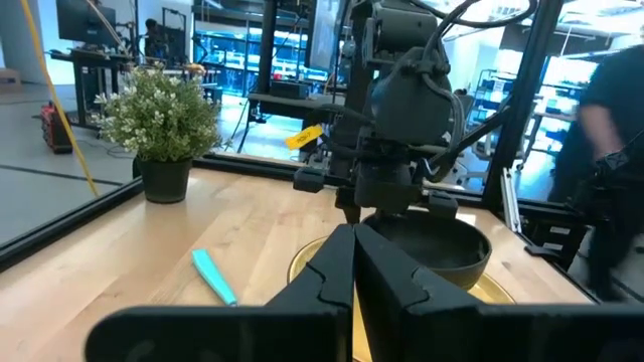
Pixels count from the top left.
In a left-to-right scan of the image, is the bowl located at <435, 234> met before or after the midpoint?
Answer:
after
From the middle of the image, which direction, right or left, should a sideways sweep go so that it meets the bowl located at <435, 234> on its way to the border?
Answer:
right
